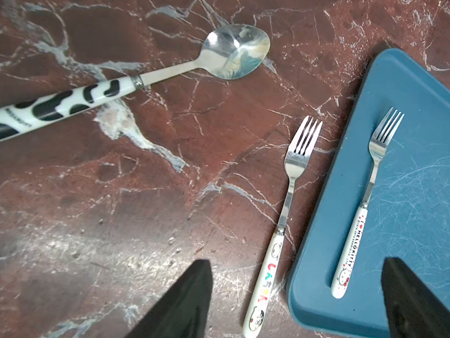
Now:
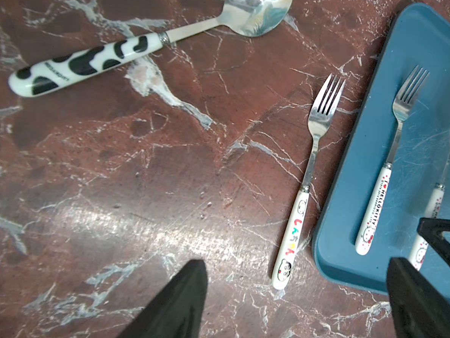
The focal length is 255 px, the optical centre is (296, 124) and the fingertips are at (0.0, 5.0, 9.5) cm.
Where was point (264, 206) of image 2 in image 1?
[237, 250]
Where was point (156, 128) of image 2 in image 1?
[125, 171]
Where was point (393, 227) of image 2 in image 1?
[370, 267]
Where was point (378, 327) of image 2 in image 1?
out of view
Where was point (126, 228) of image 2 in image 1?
[85, 279]
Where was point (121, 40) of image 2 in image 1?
[92, 83]
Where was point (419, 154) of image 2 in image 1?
[395, 193]
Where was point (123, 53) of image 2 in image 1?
[92, 97]
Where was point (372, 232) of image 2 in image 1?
[348, 274]
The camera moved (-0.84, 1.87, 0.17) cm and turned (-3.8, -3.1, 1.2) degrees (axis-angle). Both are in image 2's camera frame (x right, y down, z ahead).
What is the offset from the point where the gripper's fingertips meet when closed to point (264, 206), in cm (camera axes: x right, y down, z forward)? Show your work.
Same point in image 1: (237, 250)
Lens distortion: small, but non-square pixels can throw off triangulation
Depth by eye: about 21.9 cm
Right of the camera: about -2.8 cm
Down from the camera: about 6.6 cm
From the fingertips = (right, down, depth) - fingertips = (-2.8, 6.6, 21.9) - (0.0, 5.0, 9.5) = (-2.8, 1.6, 12.4) cm
Between the fingers? no
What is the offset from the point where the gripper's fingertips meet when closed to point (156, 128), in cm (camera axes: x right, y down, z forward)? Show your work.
Same point in image 1: (125, 171)
Lens distortion: small, but non-square pixels can throw off triangulation
Depth by eye: about 18.3 cm
Right of the camera = (x - centre x) * depth / focal length = (156 - 296) * 18.3 / 255 = -10.0 cm
Down from the camera = (y - centre y) * depth / focal length = (128 - 124) * 18.3 / 255 = 0.3 cm
From the fingertips = (right, down, depth) - fingertips = (-10.0, 0.3, 18.3) - (0.0, 5.0, 9.5) = (-10.0, -4.7, 8.8) cm
Between the fingers? no
